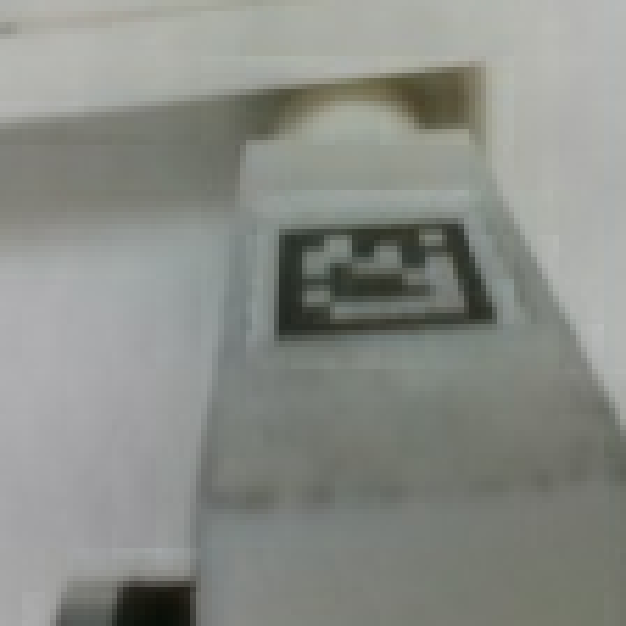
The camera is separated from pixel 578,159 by 0.122m.
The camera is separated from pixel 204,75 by 0.121m.
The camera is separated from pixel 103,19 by 0.119m.
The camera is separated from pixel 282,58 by 0.120m.
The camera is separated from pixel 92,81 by 0.121m.
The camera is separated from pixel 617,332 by 0.126m.
